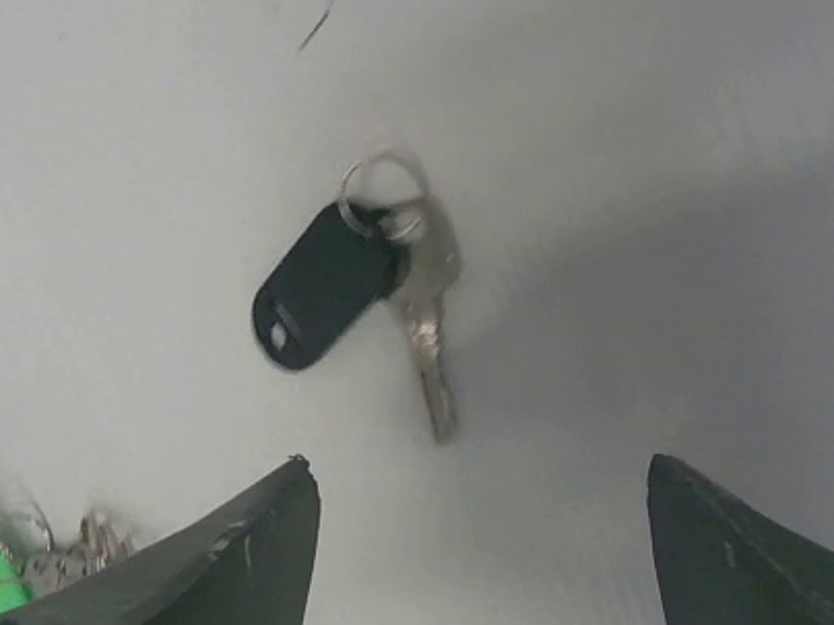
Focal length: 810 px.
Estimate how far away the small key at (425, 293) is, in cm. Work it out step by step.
True size ≈ 5.2 cm
Opposite edges: (418, 199), (438, 442)
Apparent size = √((438 - 418)² + (442 - 199)²) = 244 px
Depth = focal length × true size / apparent size = 810 × 5.2 / 244 = 17.3 cm
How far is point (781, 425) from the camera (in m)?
0.144
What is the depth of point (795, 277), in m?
0.136
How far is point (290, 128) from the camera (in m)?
0.172
